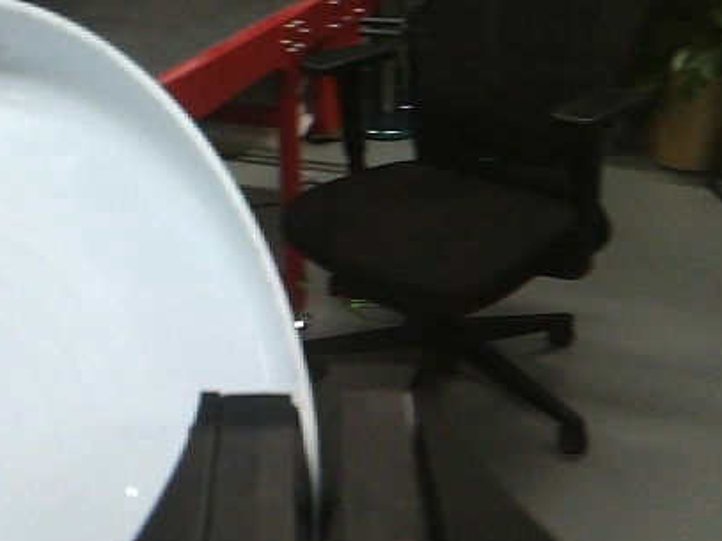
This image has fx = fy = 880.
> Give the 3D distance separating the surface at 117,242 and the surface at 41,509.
5.1 cm
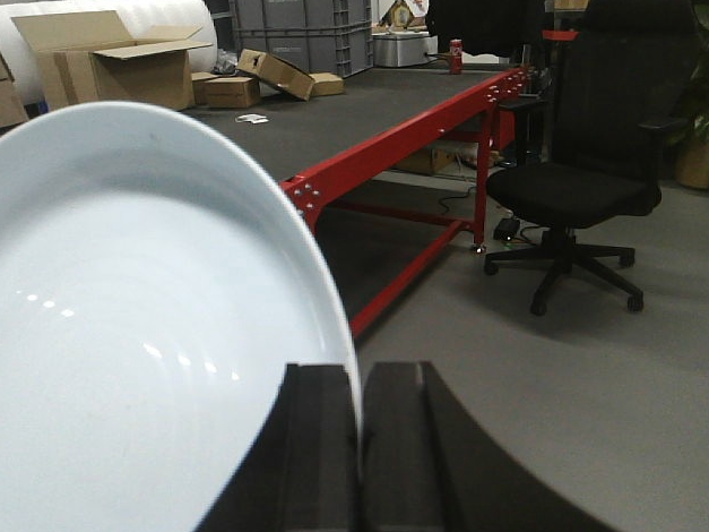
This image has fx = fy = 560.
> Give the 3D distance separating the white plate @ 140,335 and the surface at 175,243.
2.9 cm
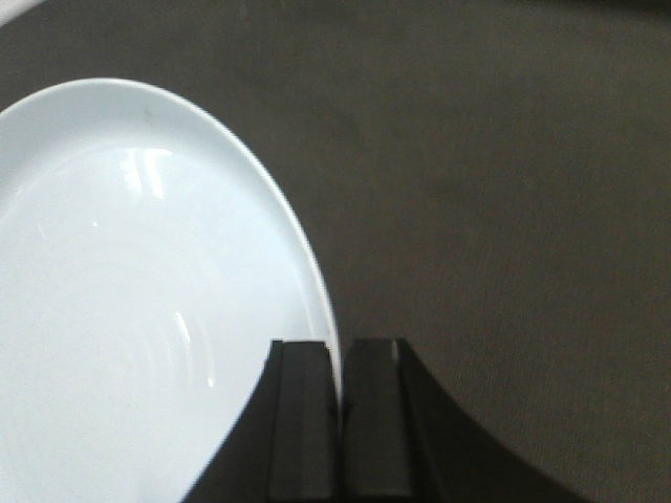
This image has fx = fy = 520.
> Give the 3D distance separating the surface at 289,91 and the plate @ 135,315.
51.0 cm
